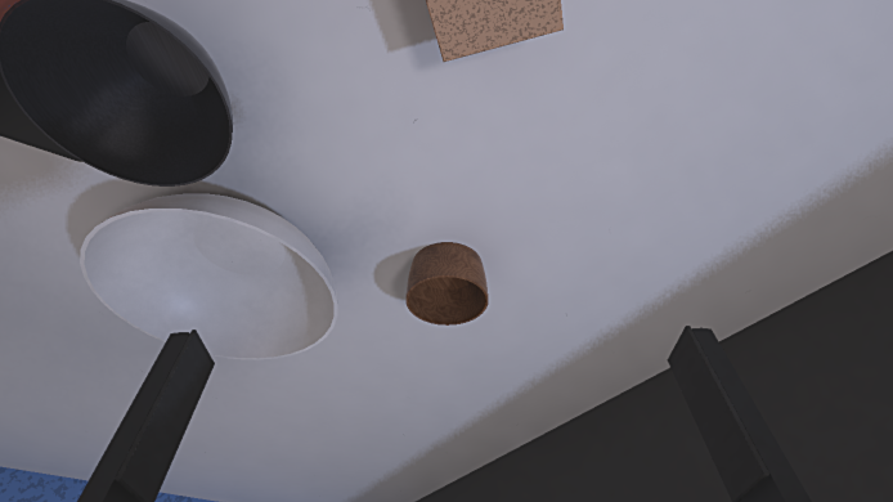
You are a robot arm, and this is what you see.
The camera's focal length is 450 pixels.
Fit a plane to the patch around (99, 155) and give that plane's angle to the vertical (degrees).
20
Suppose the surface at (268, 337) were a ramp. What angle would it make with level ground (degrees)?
65
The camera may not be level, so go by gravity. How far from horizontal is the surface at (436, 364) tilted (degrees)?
0
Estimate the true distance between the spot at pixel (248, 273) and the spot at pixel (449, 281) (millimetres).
195
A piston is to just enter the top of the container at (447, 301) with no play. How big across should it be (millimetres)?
69
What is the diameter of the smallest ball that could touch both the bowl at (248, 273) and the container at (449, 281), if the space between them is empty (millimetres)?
59
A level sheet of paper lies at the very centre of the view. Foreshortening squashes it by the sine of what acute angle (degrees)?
43
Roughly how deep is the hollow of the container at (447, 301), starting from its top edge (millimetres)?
38
